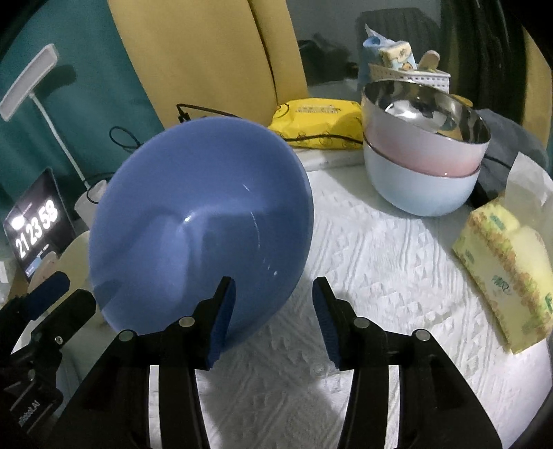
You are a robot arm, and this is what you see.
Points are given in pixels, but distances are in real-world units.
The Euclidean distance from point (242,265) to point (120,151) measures 32.6cm.
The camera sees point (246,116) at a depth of 28.6cm.
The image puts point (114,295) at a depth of 11.7cm.
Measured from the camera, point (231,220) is 17.6cm away.
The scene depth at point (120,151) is 29.0cm.
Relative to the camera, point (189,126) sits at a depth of 14.7cm.
